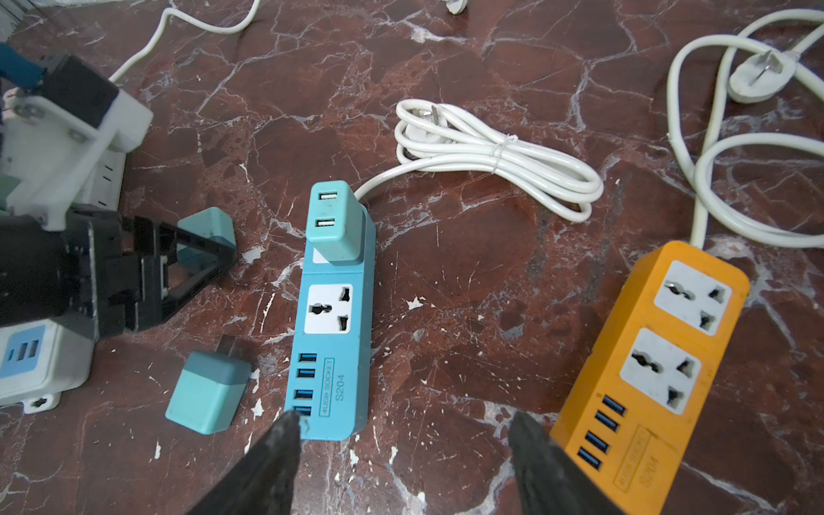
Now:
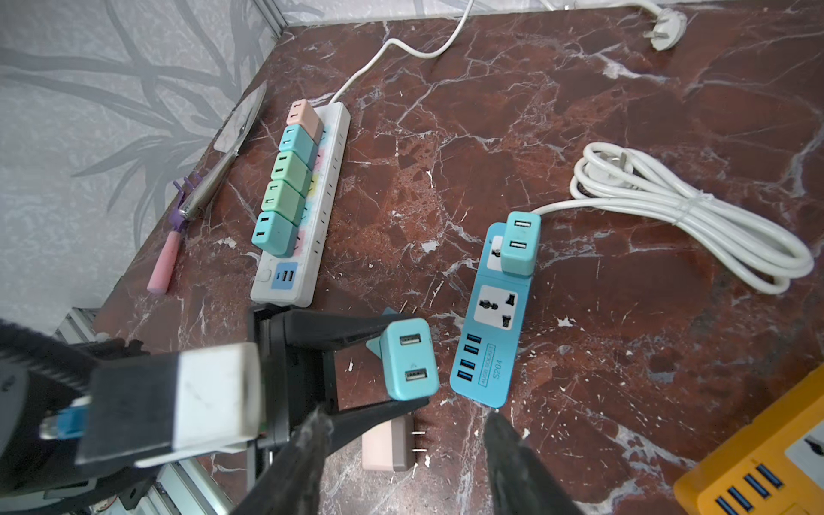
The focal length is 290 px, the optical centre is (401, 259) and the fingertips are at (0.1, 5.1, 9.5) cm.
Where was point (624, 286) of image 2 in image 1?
[464, 247]
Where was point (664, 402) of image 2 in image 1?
[520, 359]
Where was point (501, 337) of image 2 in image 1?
[340, 345]
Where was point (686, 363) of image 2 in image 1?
[530, 311]
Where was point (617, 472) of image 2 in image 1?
[492, 458]
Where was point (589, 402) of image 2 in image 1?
[453, 386]
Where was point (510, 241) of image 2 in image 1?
[316, 220]
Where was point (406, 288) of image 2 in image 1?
[227, 316]
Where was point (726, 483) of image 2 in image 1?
[583, 429]
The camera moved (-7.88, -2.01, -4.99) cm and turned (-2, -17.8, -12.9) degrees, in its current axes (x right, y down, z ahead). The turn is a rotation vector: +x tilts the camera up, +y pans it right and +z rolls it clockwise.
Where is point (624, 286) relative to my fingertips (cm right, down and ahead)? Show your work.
In image 1: (464, 247)
Lens distortion: small
Without the rotation = (464, 247) rotated by (2, 17.8, 12.9) degrees = (571, 262)
Shift in x = 571 - 624 = -53 px
Pixels from centre = 571 - 401 = 170 px
Depth = (focal length * move right - pixels from centre * move ahead) / shift = (290 * (-7.88) - 170 * (-4.99)) / (-53) = (-2285.2 - (-848.3)) / (-53) = -1436.9 / (-53) = 27.1 cm
Right of the camera: about 20.8 cm
Down from the camera: about 2.3 cm
Offset = (right, down, depth) - fingertips = (20.8, 2.3, 27.1) - (0.1, 5.1, 9.5) = (20.7, -2.8, 17.6) cm
Would the fingertips close on that exact spot? no
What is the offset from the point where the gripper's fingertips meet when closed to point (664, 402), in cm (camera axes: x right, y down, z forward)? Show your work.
In image 1: (520, 359)
Lens distortion: small
Without the rotation = (520, 359) rotated by (2, 17.8, 12.9) degrees = (610, 405)
Shift in x = 610 - 664 = -54 px
Pixels from centre = 610 - 401 = 209 px
Depth = (focal length * move right - pixels from centre * move ahead) / shift = (290 * (-7.88) - 209 * (-4.99)) / (-54) = (-2285.2 - (-1042.91)) / (-54) = -1242.29 / (-54) = 23.0 cm
Right of the camera: about 20.9 cm
Down from the camera: about 10.6 cm
Offset = (right, down, depth) - fingertips = (20.9, 10.6, 23.0) - (0.1, 5.1, 9.5) = (20.8, 5.5, 13.5) cm
Would the fingertips close on that exact spot? no
